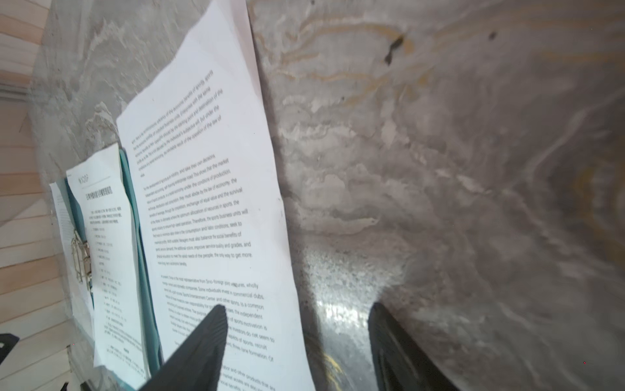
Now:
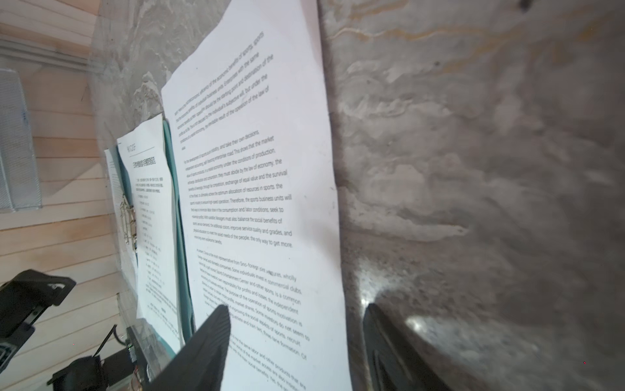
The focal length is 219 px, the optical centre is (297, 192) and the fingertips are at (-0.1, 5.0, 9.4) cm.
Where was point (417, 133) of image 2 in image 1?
[336, 150]
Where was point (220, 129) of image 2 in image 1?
[179, 155]
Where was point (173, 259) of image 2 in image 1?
[136, 291]
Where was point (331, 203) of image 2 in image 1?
[280, 212]
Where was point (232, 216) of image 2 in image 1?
[195, 236]
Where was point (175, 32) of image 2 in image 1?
[130, 66]
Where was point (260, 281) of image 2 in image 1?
[226, 295]
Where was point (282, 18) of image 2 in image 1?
[227, 59]
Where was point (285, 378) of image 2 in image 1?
[256, 386]
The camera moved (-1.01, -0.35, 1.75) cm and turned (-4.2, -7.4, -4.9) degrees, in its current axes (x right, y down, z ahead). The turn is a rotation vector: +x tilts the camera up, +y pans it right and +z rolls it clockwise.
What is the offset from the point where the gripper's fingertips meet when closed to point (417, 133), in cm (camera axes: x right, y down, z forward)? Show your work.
In image 1: (336, 150)
Lens distortion: small
With the camera's turn undone = (336, 150) rotated by (4.2, 7.4, 4.9) degrees = (371, 136)
Shift in x = 371 - 417 = -46 px
Pixels from centre = 371 - 297 = 74 px
Depth = (focal length * move right - pixels from centre * move ahead) / shift = (219 * (-1.01) - 74 * 1.75) / (-46) = (-221.19 - 129.5) / (-46) = -350.69 / (-46) = 7.6 cm
Right of the camera ~ 4.2 cm
Down from the camera ~ -1.9 cm
From the fingertips = (right, down, depth) - fingertips = (4.2, -1.9, 7.6) - (-0.1, 5.0, 9.4) = (4.3, -6.9, -1.8) cm
Would the fingertips close on that exact spot? no
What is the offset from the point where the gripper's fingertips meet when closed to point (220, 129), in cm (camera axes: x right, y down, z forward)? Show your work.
In image 1: (179, 155)
Lens distortion: small
With the camera's turn undone = (179, 155) rotated by (4.2, 7.4, 4.9) degrees = (216, 132)
Shift in x = 216 - 220 = -4 px, too small to triangulate
Depth by eye ~ 16.4 cm
Right of the camera ~ -5.8 cm
Down from the camera ~ -4.4 cm
From the fingertips = (right, down, depth) - fingertips = (-5.8, -4.4, 16.4) - (-0.1, 5.0, 9.4) = (-5.7, -9.4, 7.0) cm
Would the fingertips close on that exact spot? no
